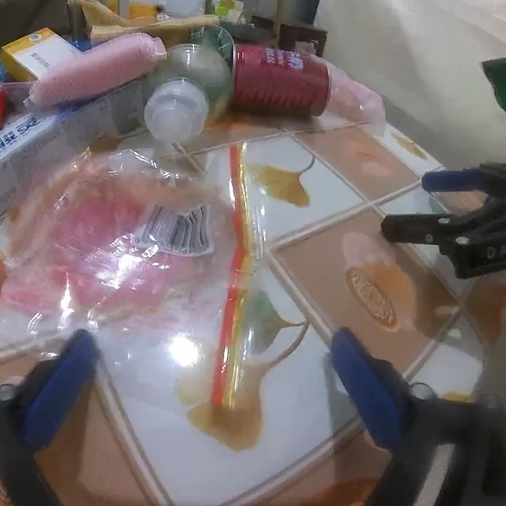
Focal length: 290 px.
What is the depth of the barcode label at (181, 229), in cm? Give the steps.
True span ≈ 3.7 cm
Edge pixels: (140, 231), (208, 229)
Span in the image = √((208 - 140)² + (231 - 229)²) = 68 px
Distance from the camera = focal length · true span / span in the image = 290 · 3.7 / 68 = 15.8 cm
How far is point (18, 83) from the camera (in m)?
0.217
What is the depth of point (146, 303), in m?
0.133
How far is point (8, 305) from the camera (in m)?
0.123
